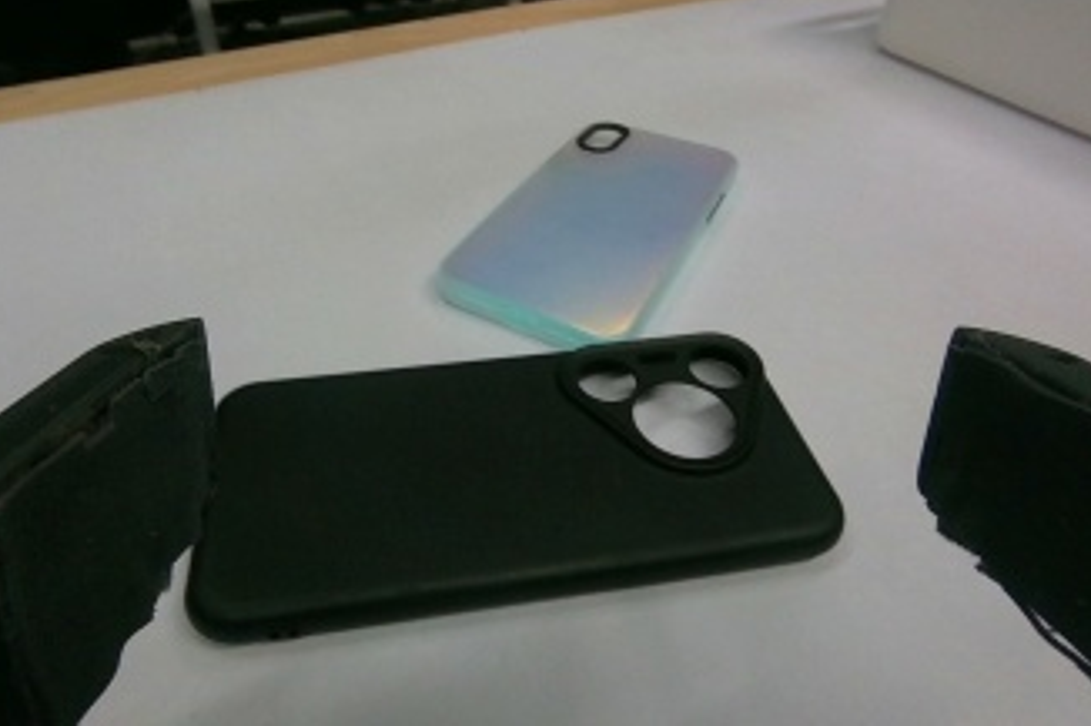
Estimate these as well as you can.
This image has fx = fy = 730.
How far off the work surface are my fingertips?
approx. 8.7 cm
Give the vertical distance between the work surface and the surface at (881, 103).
approx. 0.0 cm
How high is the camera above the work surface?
approx. 16.8 cm
